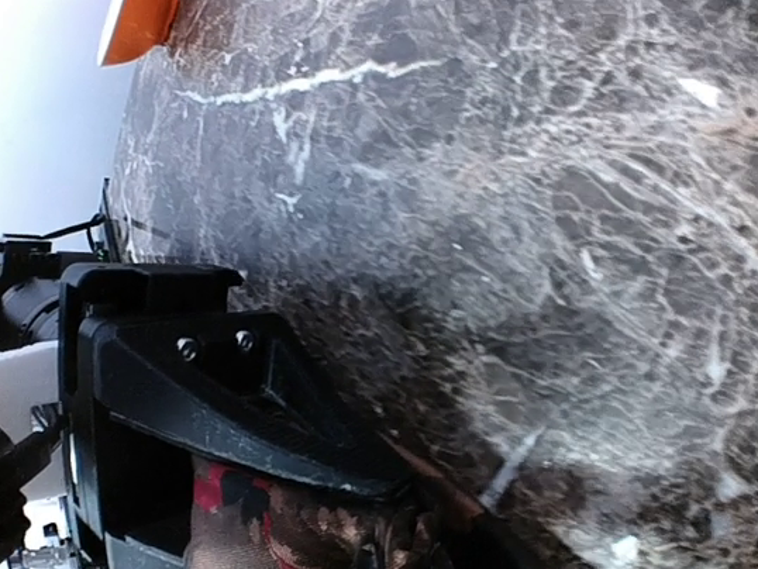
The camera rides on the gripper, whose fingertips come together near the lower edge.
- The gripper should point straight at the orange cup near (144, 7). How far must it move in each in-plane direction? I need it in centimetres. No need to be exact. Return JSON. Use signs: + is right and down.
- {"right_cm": -22, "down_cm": -20}
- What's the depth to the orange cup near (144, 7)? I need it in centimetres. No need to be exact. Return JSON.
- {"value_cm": 31}
